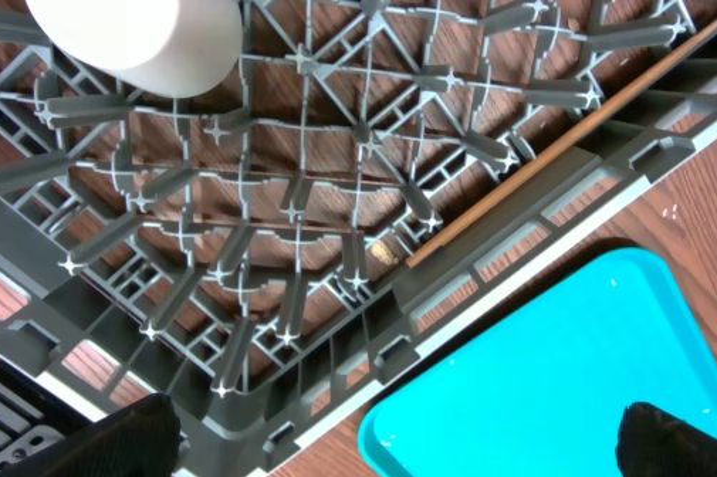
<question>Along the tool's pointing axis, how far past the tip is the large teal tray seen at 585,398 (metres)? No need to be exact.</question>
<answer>0.26 m</answer>
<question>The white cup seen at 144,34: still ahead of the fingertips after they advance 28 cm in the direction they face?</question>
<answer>nope</answer>
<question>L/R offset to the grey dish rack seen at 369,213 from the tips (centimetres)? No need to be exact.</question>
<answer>left by 2 cm</answer>
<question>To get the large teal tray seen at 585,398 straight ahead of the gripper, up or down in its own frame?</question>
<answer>down</answer>
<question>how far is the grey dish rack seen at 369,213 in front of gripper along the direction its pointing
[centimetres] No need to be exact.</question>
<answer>24 cm</answer>
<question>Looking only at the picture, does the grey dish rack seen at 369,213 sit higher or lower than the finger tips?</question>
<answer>higher</answer>
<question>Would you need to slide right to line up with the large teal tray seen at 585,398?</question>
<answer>yep</answer>
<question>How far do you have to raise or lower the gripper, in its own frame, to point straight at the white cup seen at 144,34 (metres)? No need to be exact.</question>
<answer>up by 0.07 m</answer>
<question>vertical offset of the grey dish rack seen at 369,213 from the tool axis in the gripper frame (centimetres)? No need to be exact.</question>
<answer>down by 5 cm</answer>
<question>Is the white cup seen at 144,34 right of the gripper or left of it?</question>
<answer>left</answer>
